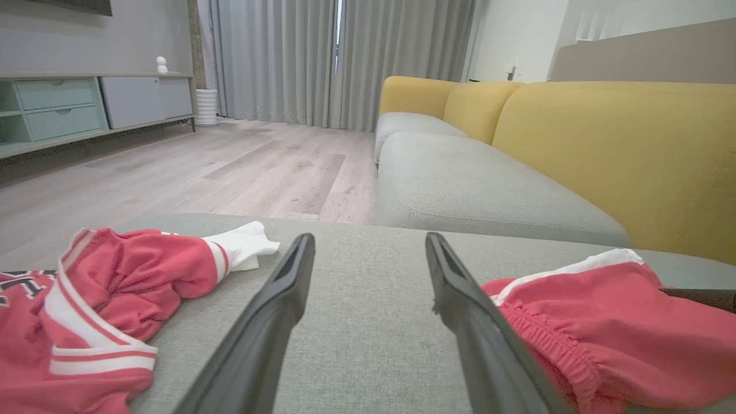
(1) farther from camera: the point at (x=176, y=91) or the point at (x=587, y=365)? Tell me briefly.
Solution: The point at (x=176, y=91) is farther.
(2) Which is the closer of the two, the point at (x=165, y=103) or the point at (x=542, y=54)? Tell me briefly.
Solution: Closer: the point at (x=542, y=54)
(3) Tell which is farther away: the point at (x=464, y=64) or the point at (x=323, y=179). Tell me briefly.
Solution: Looks like the point at (x=464, y=64).
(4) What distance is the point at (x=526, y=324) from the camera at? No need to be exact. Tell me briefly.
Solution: 0.2 m.
